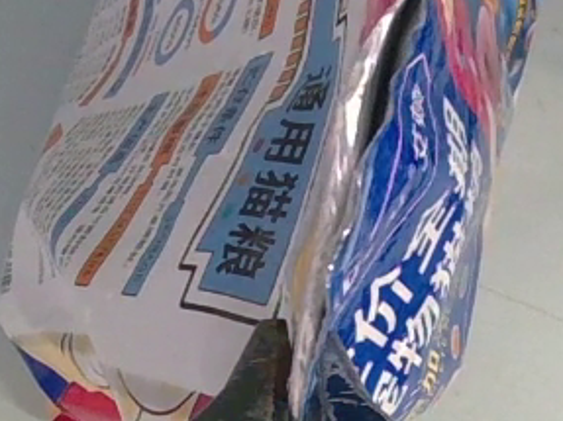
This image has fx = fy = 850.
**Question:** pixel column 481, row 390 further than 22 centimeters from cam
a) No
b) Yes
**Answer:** b) Yes

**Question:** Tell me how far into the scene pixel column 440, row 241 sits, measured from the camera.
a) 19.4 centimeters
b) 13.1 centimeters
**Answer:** a) 19.4 centimeters

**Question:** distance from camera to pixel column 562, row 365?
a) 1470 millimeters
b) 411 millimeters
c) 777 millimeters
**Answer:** b) 411 millimeters

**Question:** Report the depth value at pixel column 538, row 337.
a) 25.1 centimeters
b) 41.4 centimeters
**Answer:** b) 41.4 centimeters

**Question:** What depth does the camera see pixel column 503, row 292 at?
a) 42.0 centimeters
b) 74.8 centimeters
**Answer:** a) 42.0 centimeters

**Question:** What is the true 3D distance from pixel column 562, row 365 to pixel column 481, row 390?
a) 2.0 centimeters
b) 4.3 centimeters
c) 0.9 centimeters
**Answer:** b) 4.3 centimeters

